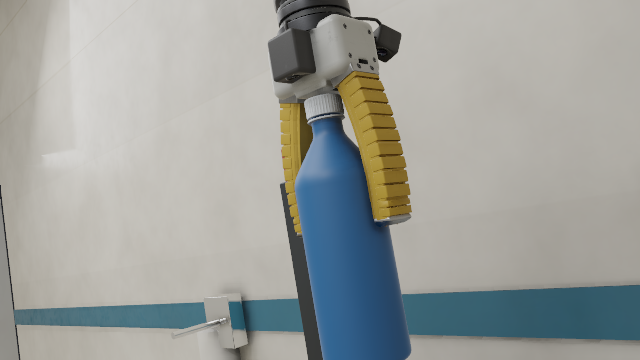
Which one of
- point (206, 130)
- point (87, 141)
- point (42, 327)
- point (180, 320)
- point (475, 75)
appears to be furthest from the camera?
point (42, 327)

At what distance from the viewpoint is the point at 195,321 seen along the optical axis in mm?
1397

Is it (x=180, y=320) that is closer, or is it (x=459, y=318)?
(x=459, y=318)

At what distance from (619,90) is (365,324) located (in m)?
0.507

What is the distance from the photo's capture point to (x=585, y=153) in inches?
28.05

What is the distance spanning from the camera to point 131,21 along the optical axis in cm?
156.2

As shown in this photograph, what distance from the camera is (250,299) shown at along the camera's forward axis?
1237mm

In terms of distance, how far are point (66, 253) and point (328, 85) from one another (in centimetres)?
189.1

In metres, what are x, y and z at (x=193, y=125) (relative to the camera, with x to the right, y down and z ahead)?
(-0.328, -0.141, 1.364)

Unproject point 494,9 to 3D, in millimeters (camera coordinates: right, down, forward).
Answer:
(262, -256, 790)

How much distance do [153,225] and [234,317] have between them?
46.5 cm

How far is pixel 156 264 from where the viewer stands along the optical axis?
5.036 ft

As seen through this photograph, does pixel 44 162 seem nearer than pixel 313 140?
No

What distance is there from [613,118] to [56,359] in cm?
221.1

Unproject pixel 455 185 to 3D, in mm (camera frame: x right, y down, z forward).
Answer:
(219, 9, 850)

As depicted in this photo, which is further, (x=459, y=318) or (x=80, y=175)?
(x=80, y=175)

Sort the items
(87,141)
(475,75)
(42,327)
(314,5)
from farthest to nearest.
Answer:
(42,327), (87,141), (475,75), (314,5)

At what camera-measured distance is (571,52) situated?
0.718 meters

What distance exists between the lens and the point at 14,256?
8.035ft

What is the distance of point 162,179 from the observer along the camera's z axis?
1486mm

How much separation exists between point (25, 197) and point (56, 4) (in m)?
0.865

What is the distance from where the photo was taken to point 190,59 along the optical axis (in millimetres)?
1358

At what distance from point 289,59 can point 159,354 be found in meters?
1.365
